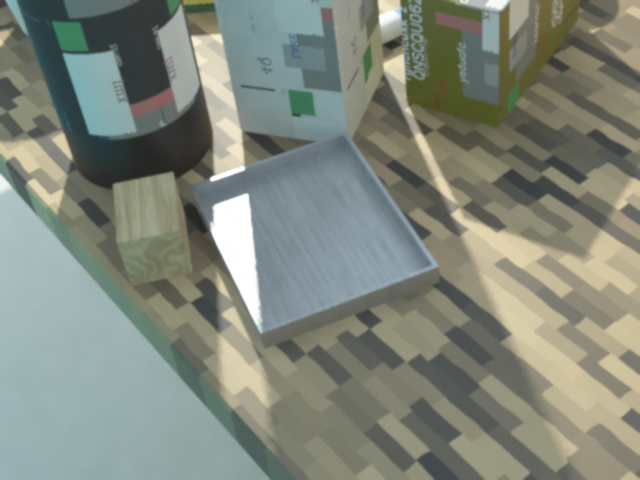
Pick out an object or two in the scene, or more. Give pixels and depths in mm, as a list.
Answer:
- tray (311, 238): 602 mm

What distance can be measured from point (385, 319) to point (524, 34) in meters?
0.200

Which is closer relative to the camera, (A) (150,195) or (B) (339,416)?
(B) (339,416)

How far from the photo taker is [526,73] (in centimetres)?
66.6

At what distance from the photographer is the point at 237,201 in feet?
2.065

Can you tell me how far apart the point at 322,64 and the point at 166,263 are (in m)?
0.143

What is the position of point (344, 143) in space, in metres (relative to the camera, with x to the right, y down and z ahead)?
(0.015, -0.057, 0.651)

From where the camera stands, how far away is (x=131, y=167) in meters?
0.637

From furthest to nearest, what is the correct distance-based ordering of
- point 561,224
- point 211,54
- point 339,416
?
1. point 211,54
2. point 561,224
3. point 339,416

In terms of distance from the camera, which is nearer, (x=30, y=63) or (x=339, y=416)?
(x=339, y=416)

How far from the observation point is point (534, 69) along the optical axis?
0.677 meters

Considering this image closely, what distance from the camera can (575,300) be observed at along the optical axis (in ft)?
1.818

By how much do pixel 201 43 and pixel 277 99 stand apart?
127 millimetres

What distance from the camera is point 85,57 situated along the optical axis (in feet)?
1.910

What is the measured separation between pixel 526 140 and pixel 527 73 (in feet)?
0.162

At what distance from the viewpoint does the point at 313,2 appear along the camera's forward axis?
58.9cm

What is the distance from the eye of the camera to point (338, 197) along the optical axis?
0.622 meters

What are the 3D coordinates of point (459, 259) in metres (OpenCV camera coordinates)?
(0.074, 0.010, 0.583)
